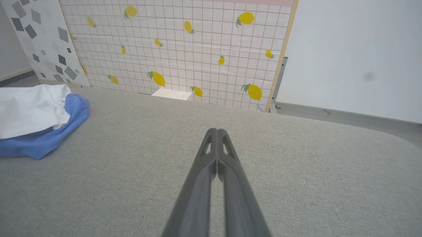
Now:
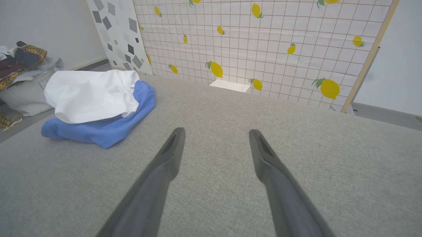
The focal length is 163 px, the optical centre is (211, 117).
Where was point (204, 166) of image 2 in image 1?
[133, 161]
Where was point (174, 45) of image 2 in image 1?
[113, 56]
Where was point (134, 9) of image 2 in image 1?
[64, 19]
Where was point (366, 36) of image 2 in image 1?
[274, 50]
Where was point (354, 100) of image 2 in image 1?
[276, 100]
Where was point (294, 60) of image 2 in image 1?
[224, 70]
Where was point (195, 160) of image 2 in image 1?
[126, 158]
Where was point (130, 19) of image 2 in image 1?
[59, 28]
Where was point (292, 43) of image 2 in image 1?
[221, 55]
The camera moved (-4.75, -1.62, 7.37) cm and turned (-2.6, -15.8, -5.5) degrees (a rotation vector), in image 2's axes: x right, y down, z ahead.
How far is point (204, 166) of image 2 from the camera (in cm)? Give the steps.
Same point in image 1: (133, 161)
Lens distortion: small
With the camera's turn undone = (133, 161) rotated by (2.6, 15.8, 5.5) degrees = (180, 145)
Disparity in x = 180 - 204 = -24 px
Pixels from centre = 180 - 211 = -31 px
Depth = (focal length × move right - pixels from centre × move ahead) / disparity = (163 × (-4.75) - (-31) × 7.37) / (-24) = (-774.25 - (-228.47)) / (-24) = -545.78 / (-24) = 22.7 cm
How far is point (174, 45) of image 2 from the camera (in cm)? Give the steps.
Same point in image 1: (113, 56)
Lens distortion: small
With the camera's turn undone = (113, 56) rotated by (2.6, 15.8, 5.5) degrees = (171, 48)
Disparity in x = 171 - 174 = -3 px, too small to triangulate
Depth by eye ≈ 102.9 cm
